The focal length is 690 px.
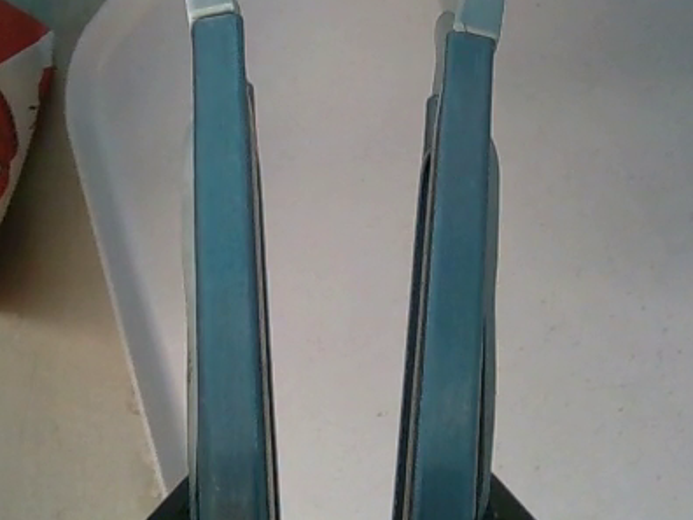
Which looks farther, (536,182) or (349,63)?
(349,63)

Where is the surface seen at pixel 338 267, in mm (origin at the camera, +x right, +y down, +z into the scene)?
(-3, 2, 216)

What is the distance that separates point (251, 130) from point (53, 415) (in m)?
0.302

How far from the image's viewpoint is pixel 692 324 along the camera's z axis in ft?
0.499

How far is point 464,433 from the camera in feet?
0.260

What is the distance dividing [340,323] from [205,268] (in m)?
0.136

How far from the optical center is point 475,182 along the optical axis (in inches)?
3.42

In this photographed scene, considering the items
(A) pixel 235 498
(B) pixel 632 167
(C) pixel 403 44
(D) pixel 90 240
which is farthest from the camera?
(D) pixel 90 240

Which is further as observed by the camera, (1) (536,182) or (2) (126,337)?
(2) (126,337)

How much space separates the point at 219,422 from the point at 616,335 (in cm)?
11.5

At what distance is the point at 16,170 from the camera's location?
328 mm

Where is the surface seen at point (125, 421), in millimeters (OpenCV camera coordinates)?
(-98, 71, 299)

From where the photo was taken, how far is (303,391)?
22.6 centimetres

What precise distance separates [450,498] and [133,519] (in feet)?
0.847

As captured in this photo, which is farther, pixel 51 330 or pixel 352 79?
pixel 51 330

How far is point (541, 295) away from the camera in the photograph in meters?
0.174

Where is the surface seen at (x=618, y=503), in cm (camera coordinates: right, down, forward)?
(6.4, 5.8, 16.2)

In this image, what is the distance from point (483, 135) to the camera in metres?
0.089

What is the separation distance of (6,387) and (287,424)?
0.730 ft

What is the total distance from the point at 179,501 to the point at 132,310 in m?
0.214

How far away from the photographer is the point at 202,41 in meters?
0.091

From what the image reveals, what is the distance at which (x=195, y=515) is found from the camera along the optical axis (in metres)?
0.076

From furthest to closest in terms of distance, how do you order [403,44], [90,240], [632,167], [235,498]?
[90,240] > [403,44] > [632,167] > [235,498]
